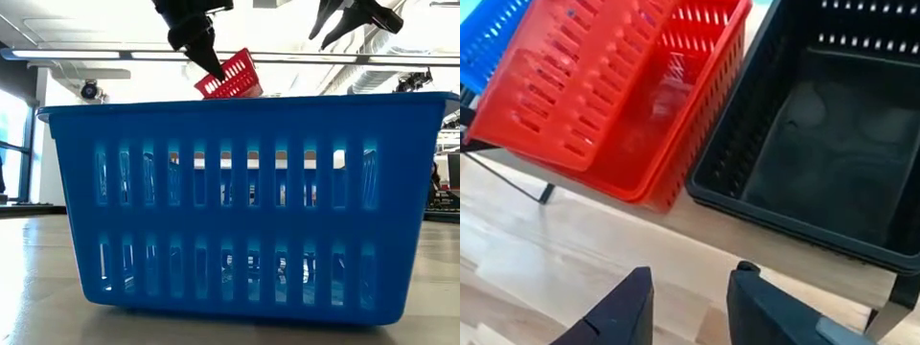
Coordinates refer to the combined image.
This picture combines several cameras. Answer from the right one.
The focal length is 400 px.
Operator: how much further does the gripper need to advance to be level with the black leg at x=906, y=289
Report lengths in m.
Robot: 0.065
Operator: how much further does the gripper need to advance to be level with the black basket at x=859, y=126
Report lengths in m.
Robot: 0.153
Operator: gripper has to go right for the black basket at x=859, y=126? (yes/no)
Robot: Yes
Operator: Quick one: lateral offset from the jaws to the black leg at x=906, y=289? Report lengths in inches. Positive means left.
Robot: -4.2
